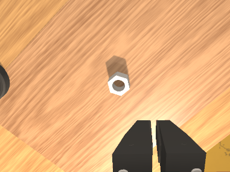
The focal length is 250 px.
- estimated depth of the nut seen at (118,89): 50.5 centimeters
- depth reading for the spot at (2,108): 56.4 centimeters
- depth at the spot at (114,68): 49.9 centimeters
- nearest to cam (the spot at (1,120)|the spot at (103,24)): the spot at (103,24)
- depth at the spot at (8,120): 57.6 centimeters
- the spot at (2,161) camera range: 62.8 centimeters
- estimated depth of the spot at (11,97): 55.1 centimeters
